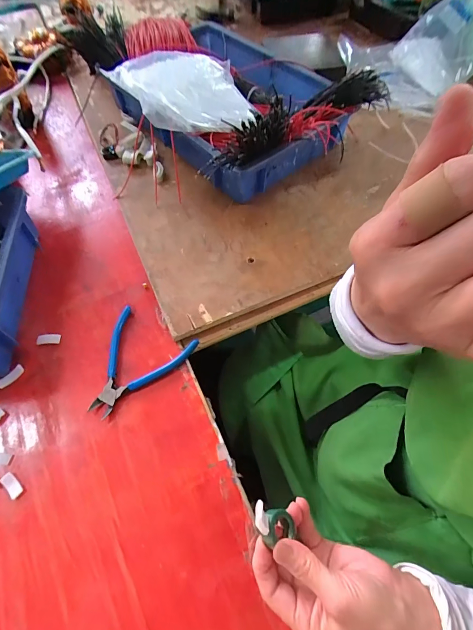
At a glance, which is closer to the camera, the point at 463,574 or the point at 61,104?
the point at 463,574

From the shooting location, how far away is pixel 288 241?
20.39 inches

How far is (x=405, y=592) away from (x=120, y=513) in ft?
0.91

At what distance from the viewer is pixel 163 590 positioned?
0.33 meters

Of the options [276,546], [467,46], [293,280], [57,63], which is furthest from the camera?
[57,63]

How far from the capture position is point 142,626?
314 mm

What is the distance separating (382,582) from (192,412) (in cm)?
24.3

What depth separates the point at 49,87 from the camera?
30.04 inches

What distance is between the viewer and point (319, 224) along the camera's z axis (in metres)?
0.54

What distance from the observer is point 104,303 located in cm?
48.8

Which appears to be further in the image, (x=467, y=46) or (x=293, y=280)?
(x=467, y=46)

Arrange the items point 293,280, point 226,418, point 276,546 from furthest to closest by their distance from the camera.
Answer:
point 226,418
point 293,280
point 276,546

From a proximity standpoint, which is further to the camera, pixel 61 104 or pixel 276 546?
pixel 61 104

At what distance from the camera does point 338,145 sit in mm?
625

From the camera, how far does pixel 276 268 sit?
1.633 ft

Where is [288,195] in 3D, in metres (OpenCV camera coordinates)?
(0.089, -0.203, 0.567)

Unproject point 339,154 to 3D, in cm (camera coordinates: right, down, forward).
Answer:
(19.6, -30.7, 63.8)

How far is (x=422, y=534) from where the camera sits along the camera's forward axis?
0.37 meters

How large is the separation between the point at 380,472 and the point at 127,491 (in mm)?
283

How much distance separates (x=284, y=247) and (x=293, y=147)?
15.8 centimetres

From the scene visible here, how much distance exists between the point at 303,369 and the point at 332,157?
1.324 feet

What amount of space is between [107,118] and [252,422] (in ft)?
2.18

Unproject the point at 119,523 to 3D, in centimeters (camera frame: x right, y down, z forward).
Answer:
(-12.6, 22.4, 35.7)
